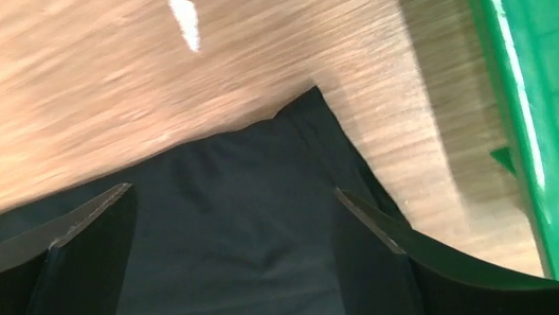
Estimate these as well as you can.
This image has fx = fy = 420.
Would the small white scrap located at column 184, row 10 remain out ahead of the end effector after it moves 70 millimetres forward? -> yep
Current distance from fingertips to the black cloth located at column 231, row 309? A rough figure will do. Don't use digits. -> one hundred thirty millimetres
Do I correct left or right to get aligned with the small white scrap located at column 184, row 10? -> left
